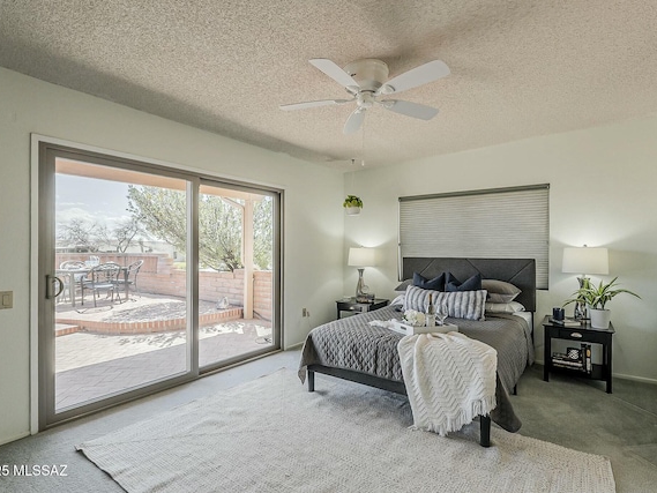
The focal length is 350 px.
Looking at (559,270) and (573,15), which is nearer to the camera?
(573,15)

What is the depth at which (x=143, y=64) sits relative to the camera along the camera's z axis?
8.06 feet

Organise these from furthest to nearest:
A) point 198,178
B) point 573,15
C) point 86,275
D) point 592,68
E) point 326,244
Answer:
point 326,244 > point 198,178 > point 86,275 > point 592,68 > point 573,15

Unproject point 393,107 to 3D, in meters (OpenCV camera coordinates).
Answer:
(0.47, -1.00, 2.53)

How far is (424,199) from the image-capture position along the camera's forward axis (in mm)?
4929

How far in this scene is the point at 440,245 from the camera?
15.7 feet

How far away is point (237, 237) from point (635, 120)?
444cm

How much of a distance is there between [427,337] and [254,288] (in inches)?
97.9

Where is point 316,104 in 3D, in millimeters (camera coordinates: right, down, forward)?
(-79, -984, 2442)

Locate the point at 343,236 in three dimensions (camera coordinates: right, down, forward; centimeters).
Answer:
(25, -17, 575)

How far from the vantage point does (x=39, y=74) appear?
2.61 meters

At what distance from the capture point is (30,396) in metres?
2.64

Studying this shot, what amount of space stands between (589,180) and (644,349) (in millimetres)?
1797

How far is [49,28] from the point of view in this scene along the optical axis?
2.08 meters

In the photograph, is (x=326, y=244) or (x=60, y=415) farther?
(x=326, y=244)

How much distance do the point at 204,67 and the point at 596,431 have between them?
385 cm

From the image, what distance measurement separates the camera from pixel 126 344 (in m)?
3.39

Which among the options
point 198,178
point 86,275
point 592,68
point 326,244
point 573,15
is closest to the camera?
point 573,15

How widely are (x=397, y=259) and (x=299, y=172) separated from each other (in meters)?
1.89

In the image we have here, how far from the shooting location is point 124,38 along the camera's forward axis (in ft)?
7.11

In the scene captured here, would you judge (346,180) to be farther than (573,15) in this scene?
Yes

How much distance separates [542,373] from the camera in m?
3.66

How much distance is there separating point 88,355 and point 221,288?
1.39 m
